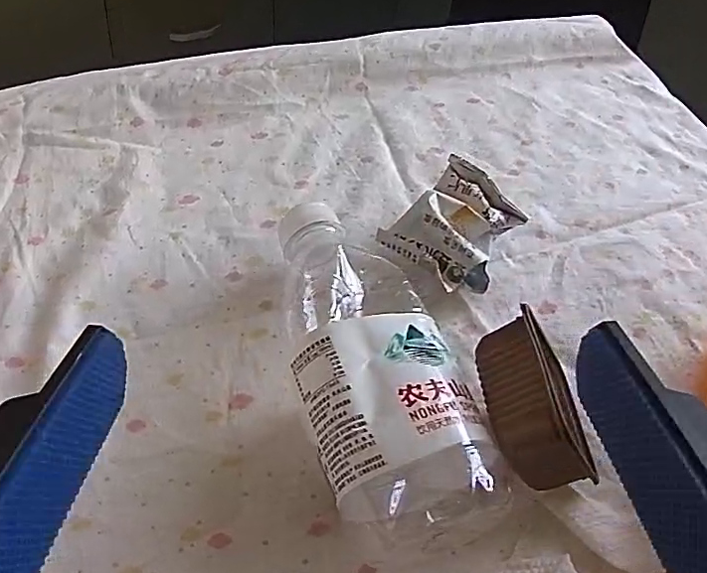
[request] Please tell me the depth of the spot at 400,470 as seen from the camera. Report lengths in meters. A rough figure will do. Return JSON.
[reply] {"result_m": 0.20}
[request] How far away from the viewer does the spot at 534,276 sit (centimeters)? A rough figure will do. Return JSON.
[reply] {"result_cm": 33}
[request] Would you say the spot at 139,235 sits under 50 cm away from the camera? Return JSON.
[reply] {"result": true}
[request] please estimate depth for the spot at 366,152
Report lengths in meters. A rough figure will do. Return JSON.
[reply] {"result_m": 0.40}
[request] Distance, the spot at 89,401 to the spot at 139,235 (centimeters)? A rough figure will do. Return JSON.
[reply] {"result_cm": 25}
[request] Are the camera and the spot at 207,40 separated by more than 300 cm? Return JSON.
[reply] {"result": false}
